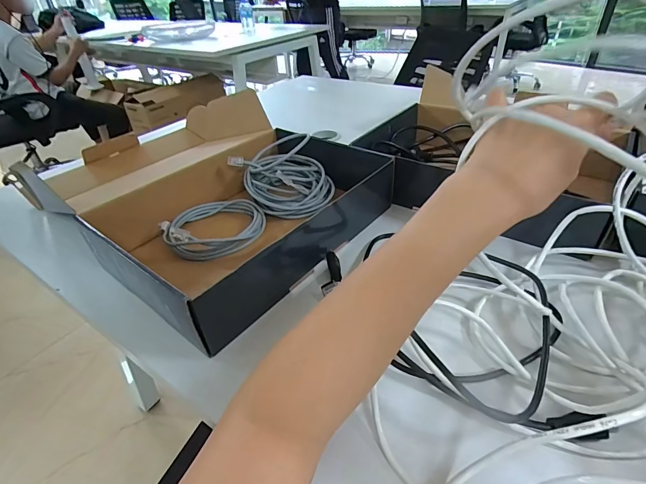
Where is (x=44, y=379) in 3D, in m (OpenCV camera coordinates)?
(-0.958, 0.471, 1.242)

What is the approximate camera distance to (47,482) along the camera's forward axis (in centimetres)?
100.2

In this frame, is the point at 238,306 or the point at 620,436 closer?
the point at 620,436

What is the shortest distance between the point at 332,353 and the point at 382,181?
1.112 ft

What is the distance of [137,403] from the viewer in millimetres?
1101

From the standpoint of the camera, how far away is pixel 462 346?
339 millimetres

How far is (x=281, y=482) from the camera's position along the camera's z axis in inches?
8.55

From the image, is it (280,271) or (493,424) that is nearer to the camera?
(493,424)

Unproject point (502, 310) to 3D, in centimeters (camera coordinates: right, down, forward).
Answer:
(18.5, 7.0, 37.3)

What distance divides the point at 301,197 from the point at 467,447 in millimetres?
366

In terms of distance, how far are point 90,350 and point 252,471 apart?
53.83 inches

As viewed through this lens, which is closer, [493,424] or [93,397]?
[493,424]

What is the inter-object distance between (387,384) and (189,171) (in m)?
0.399

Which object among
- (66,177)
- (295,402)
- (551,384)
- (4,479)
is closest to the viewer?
(295,402)

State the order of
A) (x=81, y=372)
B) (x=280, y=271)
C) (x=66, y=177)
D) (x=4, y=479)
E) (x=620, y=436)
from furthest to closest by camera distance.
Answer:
(x=81, y=372) > (x=4, y=479) > (x=66, y=177) > (x=280, y=271) > (x=620, y=436)

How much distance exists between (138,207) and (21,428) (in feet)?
3.880

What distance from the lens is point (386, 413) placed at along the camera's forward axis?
295 millimetres

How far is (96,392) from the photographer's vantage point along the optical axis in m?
1.187

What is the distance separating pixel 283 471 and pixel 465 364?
186 millimetres

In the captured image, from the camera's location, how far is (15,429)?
3.800ft

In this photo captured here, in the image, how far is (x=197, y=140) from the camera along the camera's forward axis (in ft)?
2.599

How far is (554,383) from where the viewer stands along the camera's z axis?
0.987ft

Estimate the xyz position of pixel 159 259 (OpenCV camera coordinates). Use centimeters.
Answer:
(-20.7, 2.2, 45.5)
